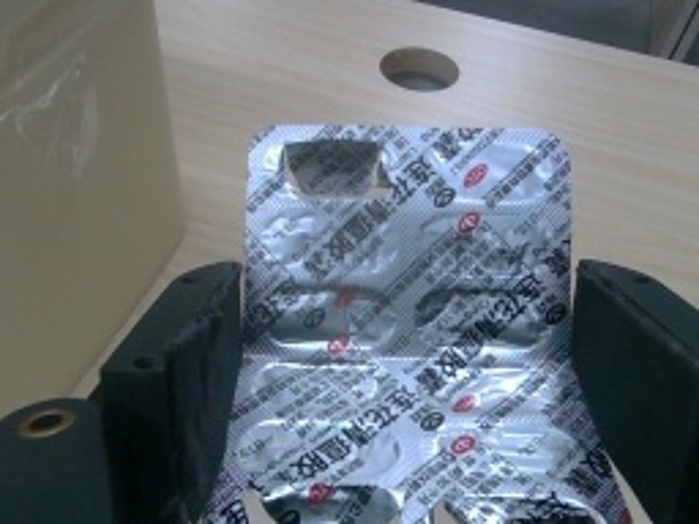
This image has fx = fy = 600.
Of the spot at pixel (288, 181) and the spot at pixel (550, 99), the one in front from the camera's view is the spot at pixel (288, 181).
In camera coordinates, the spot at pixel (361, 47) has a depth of 0.379 meters.
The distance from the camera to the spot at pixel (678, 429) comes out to 0.069 meters.
